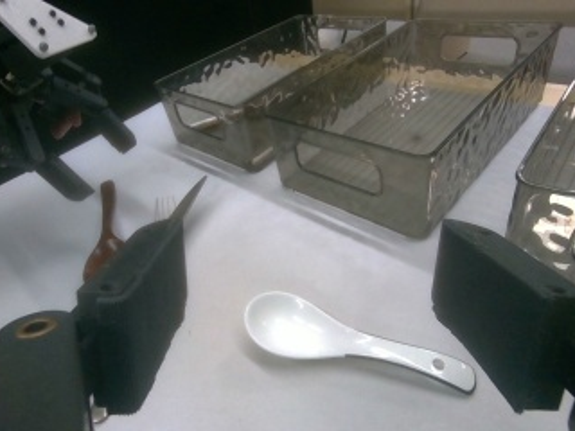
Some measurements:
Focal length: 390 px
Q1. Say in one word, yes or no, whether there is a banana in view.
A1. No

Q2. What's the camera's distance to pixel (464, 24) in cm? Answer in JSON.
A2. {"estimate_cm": 42.7}

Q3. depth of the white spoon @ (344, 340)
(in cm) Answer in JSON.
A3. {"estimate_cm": 23.5}

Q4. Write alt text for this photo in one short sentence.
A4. A robot gripper's view of a white tabletop with utensils and translucent grey bins.

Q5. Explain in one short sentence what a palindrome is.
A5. A palindrome is a word or phrase that reads the same forwards and backwards.

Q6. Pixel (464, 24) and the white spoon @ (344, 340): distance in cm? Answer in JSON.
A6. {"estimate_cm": 37.6}

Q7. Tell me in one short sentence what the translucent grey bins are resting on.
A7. They are resting on a white surface.

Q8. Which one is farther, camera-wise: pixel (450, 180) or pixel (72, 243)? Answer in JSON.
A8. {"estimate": "pixel (72, 243)"}

